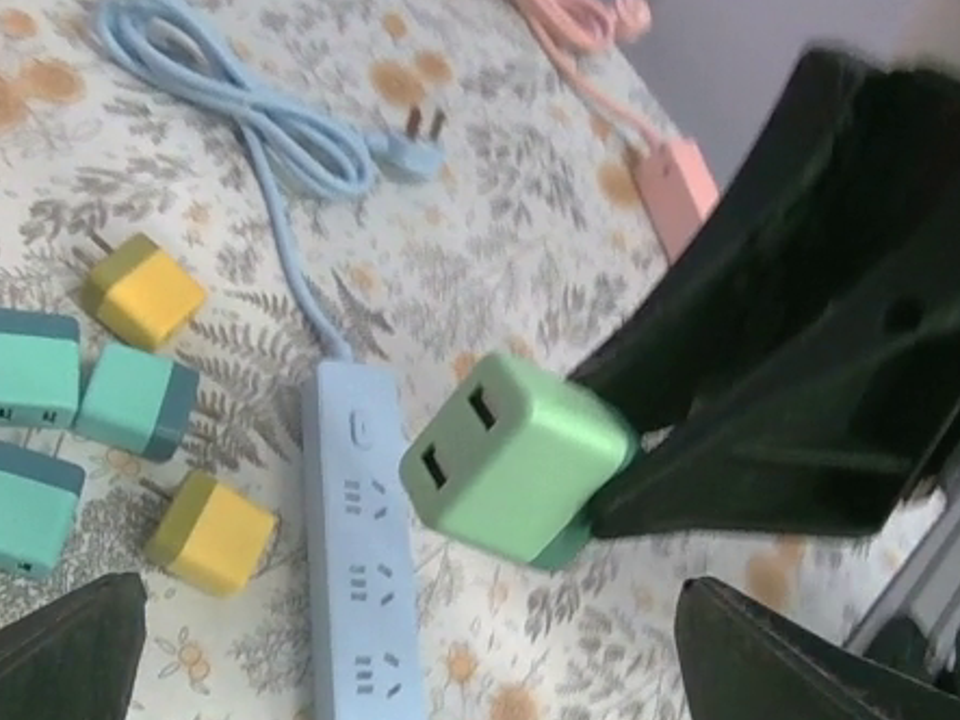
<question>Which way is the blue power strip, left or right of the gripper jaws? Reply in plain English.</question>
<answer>The blue power strip? left.</answer>
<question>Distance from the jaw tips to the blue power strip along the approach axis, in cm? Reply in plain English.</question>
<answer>The blue power strip is 15.2 centimetres ahead.</answer>
